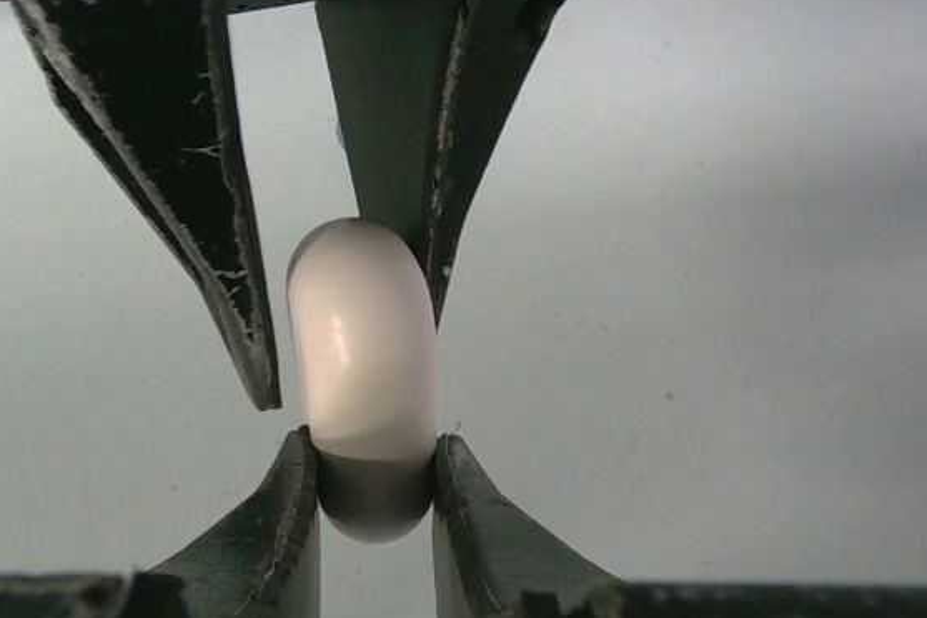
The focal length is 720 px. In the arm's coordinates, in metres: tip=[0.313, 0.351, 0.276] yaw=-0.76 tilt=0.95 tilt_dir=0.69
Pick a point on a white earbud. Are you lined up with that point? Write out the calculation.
White earbud: pixel (358, 294)
Spot straight below the gripper: (384, 447)
Gap right in the image ~ -0.009 m
Gap up in the image ~ 0.027 m
Image right, in the arm's axes = (cos(yaw), sin(yaw)) = (cos(-0.76), sin(-0.76)) = (0.725, -0.689)
Image up, in the arm's axes = (-sin(yaw), cos(yaw)) = (0.689, 0.725)
Move = gap right * image right + gap up * image up = -0.009 * (0.725, -0.689) + 0.027 * (0.689, 0.725) = (0.012, 0.026) m
Target = tip + move = (0.313, 0.351) + (0.012, 0.026) = (0.325, 0.377) m
Length of the move = sqrt(0.012**2 + 0.026**2) = 0.029 m
Lined up (within 0.02 m)? 0.029 >= 0.02, so no
